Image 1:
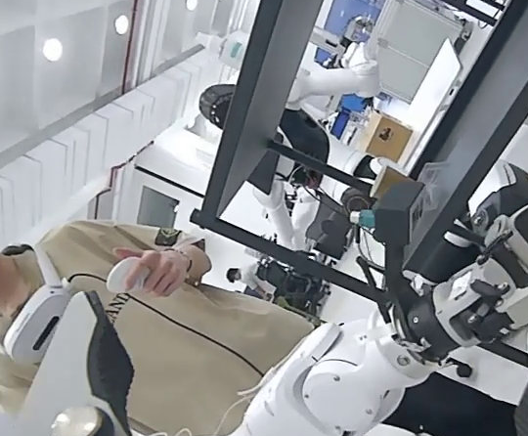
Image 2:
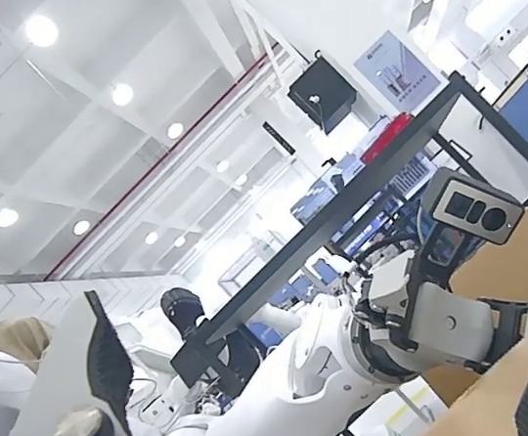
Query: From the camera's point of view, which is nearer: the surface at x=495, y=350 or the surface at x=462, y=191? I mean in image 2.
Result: The surface at x=495, y=350 is nearer the lens.
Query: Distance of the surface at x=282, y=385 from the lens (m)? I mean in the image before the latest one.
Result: Roughly 0.469 m.
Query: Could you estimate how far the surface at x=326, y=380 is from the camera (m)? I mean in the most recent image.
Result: That's 0.404 m.
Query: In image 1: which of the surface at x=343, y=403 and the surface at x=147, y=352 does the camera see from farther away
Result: Farther: the surface at x=147, y=352
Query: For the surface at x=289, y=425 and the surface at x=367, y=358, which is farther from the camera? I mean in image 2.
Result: That's the surface at x=289, y=425.
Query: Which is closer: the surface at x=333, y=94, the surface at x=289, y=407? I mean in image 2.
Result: The nearer one is the surface at x=289, y=407.
